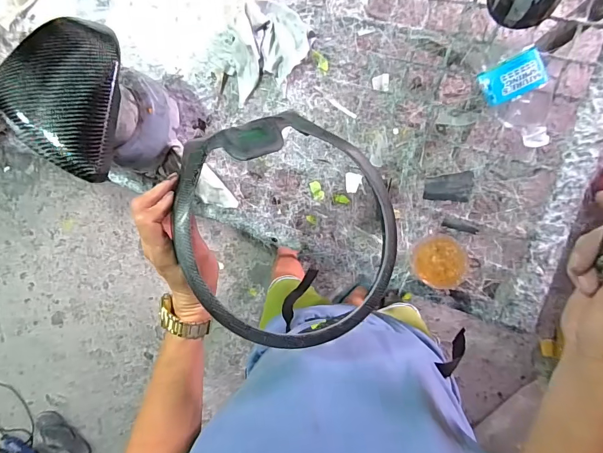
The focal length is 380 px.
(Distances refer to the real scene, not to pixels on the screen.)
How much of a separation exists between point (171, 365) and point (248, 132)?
0.840 feet

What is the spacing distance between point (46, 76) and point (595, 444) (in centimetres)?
71.3

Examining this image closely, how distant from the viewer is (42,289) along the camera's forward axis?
5.052 ft

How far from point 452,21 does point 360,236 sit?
0.377 metres

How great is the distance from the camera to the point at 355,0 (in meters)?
0.665

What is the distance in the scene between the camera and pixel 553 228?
22.99 inches

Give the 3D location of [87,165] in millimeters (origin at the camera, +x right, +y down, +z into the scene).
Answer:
(-278, -79, 483)

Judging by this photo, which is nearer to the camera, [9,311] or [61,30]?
[61,30]

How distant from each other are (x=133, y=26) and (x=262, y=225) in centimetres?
45.8

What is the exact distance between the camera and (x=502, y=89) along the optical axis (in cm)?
54.9

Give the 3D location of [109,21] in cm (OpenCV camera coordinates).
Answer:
(-37.7, -40.0, 73.2)

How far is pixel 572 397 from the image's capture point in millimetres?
330

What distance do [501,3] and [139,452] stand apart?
2.443ft

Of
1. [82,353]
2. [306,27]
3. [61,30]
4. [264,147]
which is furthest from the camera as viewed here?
[82,353]

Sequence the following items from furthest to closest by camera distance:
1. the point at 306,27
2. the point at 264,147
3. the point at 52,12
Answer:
the point at 52,12 → the point at 306,27 → the point at 264,147

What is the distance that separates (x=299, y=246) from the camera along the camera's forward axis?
67.3 centimetres

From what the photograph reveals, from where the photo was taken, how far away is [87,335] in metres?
1.512

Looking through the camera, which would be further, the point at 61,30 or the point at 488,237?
the point at 488,237

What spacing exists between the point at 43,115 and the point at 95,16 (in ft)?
1.207

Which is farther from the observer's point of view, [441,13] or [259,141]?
[441,13]

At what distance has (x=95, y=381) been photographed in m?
1.511

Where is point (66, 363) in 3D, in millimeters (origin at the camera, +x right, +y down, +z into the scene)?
(-967, 563, 1524)

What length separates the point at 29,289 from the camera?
1542mm
